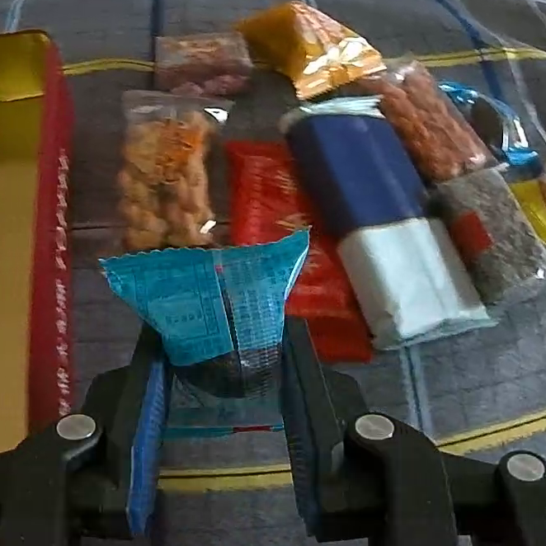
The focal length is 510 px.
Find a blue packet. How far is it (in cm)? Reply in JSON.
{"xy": [213, 305], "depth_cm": 10.1}
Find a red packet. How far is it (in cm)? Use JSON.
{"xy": [268, 209], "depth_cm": 21.5}
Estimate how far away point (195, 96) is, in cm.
25.9
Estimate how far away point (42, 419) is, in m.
0.134
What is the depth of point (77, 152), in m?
0.251
